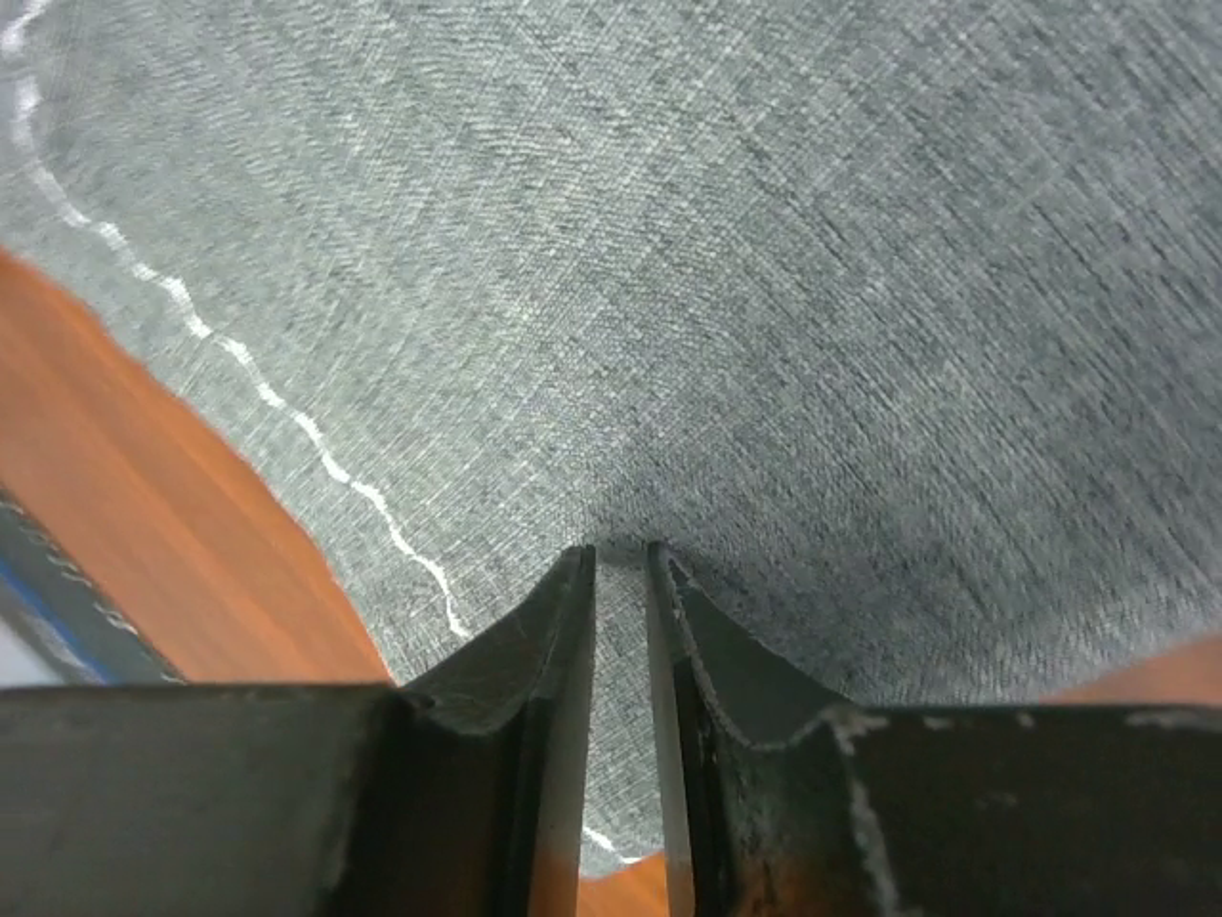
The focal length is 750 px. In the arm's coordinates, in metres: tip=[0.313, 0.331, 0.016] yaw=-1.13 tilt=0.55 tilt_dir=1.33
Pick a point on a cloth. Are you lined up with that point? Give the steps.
Cloth: at (821, 295)
Spot straight below the gripper: (622, 556)
Error right in the image: about 0.032 m
Error up in the image: about 0.058 m
Image right, in the arm's axes = (cos(yaw), sin(yaw)) = (cos(-1.13), sin(-1.13)) = (0.427, -0.904)
Image up, in the arm's axes = (-sin(yaw), cos(yaw)) = (0.904, 0.427)
Move = error right * image right + error up * image up = 0.032 * (0.427, -0.904) + 0.058 * (0.904, 0.427) = (0.066, -0.004) m
Target = tip + move = (0.313, 0.331) + (0.066, -0.004) = (0.379, 0.327) m
Length of the move = sqrt(0.066^2 + (-0.004)^2) = 0.066 m
Lined up (within 0.02 m)? 0.066 >= 0.02, so no
